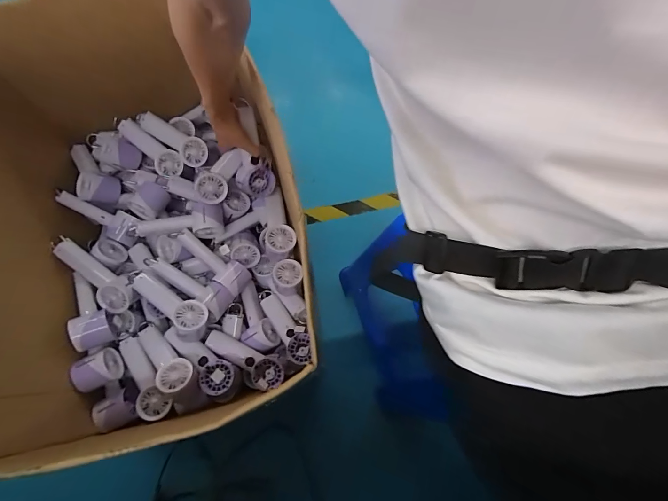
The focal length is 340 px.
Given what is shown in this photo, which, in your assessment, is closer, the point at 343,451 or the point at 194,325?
the point at 194,325

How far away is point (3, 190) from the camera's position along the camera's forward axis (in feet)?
1.91

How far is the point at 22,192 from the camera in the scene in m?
0.62

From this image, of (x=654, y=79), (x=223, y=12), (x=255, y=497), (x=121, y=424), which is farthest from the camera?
(x=255, y=497)

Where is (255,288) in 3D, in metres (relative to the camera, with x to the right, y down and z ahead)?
(-0.184, 0.089, 0.808)

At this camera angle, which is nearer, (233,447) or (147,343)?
(147,343)

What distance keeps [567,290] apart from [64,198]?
2.908 ft

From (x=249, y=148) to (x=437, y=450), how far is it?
69.5cm

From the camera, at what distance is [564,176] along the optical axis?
182 mm

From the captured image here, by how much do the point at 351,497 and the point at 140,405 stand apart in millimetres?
466

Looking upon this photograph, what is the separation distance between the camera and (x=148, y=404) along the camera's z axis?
65.5cm

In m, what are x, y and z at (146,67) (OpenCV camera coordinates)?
(-0.450, -0.440, 0.830)

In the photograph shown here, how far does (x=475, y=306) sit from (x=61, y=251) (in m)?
0.76

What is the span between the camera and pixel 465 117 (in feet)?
0.62

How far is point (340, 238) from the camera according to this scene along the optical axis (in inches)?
35.87

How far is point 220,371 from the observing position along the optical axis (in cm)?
65.4

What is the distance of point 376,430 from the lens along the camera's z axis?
2.480 feet

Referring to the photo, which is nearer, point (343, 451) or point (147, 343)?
point (147, 343)

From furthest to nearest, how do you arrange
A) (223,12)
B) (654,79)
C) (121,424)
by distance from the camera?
(121,424) → (223,12) → (654,79)

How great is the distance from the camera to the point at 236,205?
2.583 ft

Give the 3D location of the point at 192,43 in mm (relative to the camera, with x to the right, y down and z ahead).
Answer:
(-161, -236, 391)

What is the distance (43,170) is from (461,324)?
807 millimetres

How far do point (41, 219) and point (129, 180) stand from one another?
0.575ft
